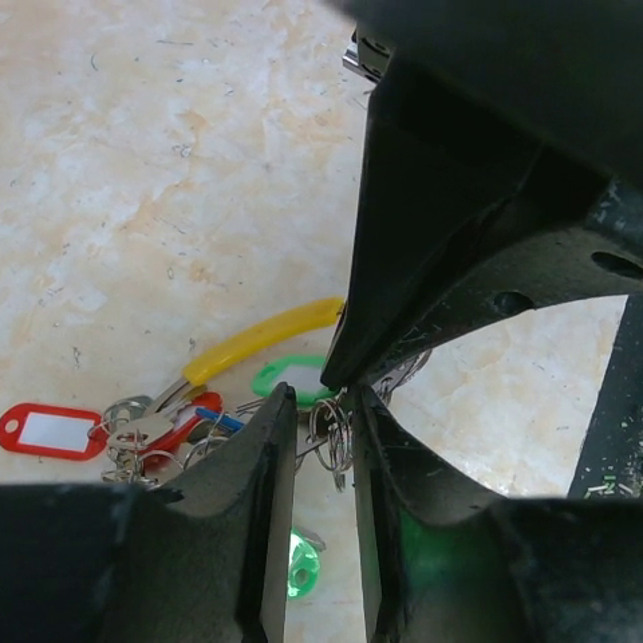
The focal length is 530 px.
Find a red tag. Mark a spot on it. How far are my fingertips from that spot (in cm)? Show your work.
Where the fingertips would meet: pixel (325, 389), depth ≈ 14.9 cm
Red tag: pixel (39, 429), depth ≈ 22.9 cm
Forward = object depth - fingertip depth = 22.9 - 14.9 = 8.0 cm
Right of the fingertips ≈ -12.5 cm
Down from the fingertips ≈ 2.8 cm
Distance = √(forward² + right² + down²) = √(8.0² + (-12.5)² + 2.8²) = 15.1 cm
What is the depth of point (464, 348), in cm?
26.6
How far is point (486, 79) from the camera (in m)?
0.06
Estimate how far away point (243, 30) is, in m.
0.37
